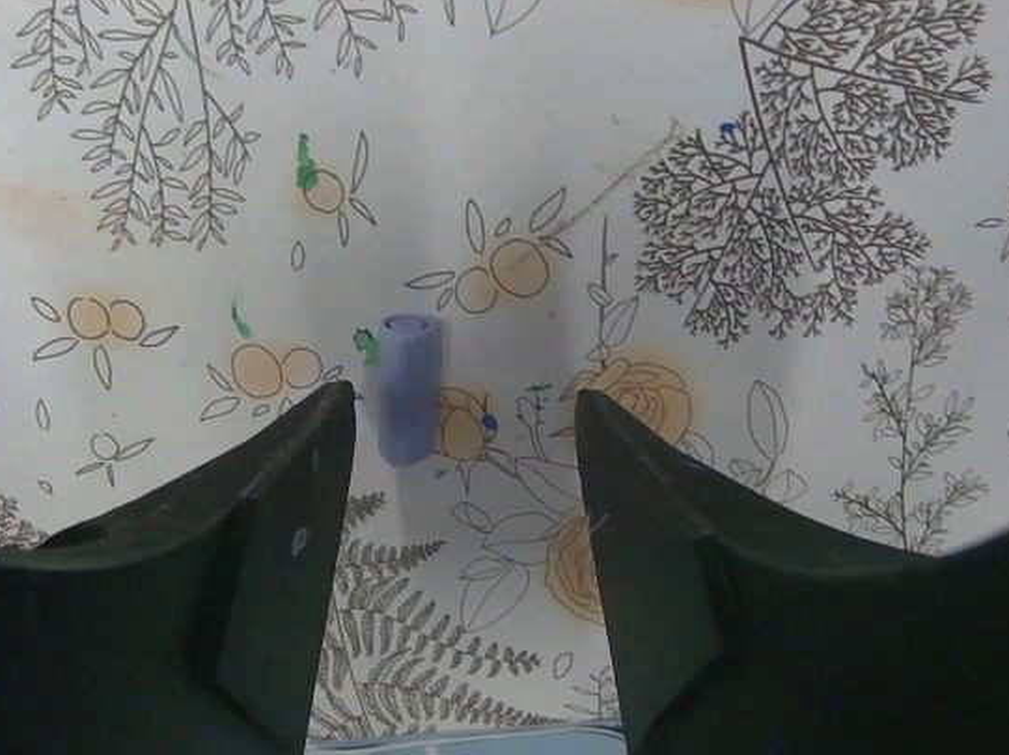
Q: How wide is the small purple pen cap where the fingers would close on it? I need it in mm.
A: 15 millimetres.
Q: What is the distance between the camera and the small purple pen cap?
a) 158 millimetres
b) 232 millimetres
A: a)
